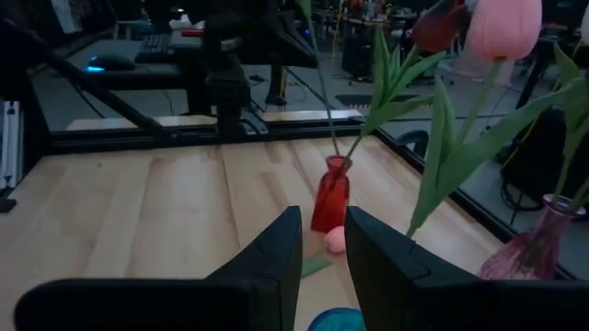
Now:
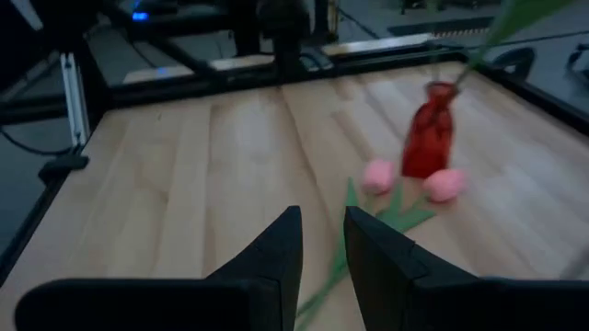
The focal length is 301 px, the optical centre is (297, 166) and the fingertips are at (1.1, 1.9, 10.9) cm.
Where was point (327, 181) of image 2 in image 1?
[247, 234]
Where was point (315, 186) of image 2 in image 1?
[236, 239]
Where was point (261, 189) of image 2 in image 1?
[187, 241]
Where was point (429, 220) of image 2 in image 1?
[326, 268]
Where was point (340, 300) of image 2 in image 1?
out of view
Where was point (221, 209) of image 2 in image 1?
[146, 256]
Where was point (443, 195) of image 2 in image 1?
[339, 247]
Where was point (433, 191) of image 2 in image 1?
[331, 244]
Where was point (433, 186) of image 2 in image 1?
[331, 239]
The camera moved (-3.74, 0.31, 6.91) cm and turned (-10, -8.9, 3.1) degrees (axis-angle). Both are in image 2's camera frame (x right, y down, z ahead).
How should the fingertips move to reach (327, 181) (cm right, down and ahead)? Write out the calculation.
Same point in image 1: (247, 234)
Lens distortion: small
With the camera's turn undone = (247, 234) rotated by (10, 8.9, -3.1) degrees = (297, 181)
Parallax in x = 297 - 327 = -30 px
Pixels from centre = 297 - 297 = 0 px
Depth = (focal length * move right - pixels from centre * move ahead) / parallax = (301 * (-3.74) - 0 * 6.91) / (-30) = (-1125.74 - 0) / (-30) = -1125.74 / (-30) = 37.5 cm
Right of the camera = (x - centre x) * depth / focal length = (327 - 297) * 37.5 / 301 = 3.7 cm
Down from the camera = (y - centre y) * depth / focal length = (181 - 166) * 37.5 / 301 = 1.9 cm
From the fingertips = (right, down, depth) - fingertips = (3.7, 1.9, 37.5) - (1.1, 1.9, 10.9) = (2.6, 0.0, 26.6) cm
Between the fingers? no
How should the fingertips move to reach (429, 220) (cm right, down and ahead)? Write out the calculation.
Same point in image 1: (326, 268)
Lens distortion: small
With the camera's turn undone = (326, 268) rotated by (10, 8.9, -3.1) degrees = (376, 211)
Parallax in x = 376 - 429 = -53 px
Pixels from centre = 376 - 297 = 79 px
Depth = (focal length * move right - pixels from centre * move ahead) / parallax = (301 * (-3.74) - 79 * 6.91) / (-53) = (-1125.74 - 545.89) / (-53) = -1671.63 / (-53) = 31.5 cm
Right of the camera = (x - centre x) * depth / focal length = (429 - 297) * 31.5 / 301 = 13.8 cm
Down from the camera = (y - centre y) * depth / focal length = (220 - 166) * 31.5 / 301 = 5.7 cm
From the fingertips = (right, down, depth) - fingertips = (13.8, 5.7, 31.5) - (1.1, 1.9, 10.9) = (12.7, 3.8, 20.6) cm
Between the fingers? no
